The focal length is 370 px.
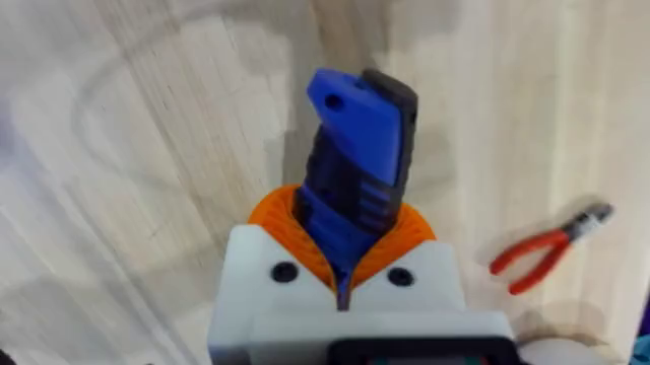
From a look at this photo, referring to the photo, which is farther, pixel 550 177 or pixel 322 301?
pixel 550 177

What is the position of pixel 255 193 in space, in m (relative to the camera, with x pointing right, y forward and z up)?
(-0.064, 0.321, -0.014)

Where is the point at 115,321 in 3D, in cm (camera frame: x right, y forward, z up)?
(-21.4, 37.0, -14.5)

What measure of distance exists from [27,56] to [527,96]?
1.236 ft

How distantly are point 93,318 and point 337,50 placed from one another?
34.6 centimetres

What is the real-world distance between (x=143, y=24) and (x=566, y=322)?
21.72 inches

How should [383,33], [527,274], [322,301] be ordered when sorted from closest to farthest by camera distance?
[322,301], [383,33], [527,274]

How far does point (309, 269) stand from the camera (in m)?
0.144

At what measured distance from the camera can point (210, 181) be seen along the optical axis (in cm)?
31.1

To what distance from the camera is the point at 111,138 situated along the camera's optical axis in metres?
0.284

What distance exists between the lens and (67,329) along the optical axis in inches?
14.45

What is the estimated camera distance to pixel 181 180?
307mm

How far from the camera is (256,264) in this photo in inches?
5.60

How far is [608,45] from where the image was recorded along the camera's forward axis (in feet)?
0.994

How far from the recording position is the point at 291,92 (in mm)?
286

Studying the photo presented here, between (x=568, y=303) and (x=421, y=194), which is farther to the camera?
(x=568, y=303)

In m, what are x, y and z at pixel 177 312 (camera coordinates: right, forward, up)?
(-0.153, 0.374, -0.137)

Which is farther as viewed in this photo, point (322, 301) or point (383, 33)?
point (383, 33)

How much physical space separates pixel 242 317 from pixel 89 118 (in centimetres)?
23.2

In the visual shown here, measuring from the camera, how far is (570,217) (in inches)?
15.03

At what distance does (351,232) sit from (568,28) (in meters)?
0.259

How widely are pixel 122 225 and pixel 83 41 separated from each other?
151 mm

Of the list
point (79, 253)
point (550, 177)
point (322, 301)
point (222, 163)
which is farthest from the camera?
point (550, 177)
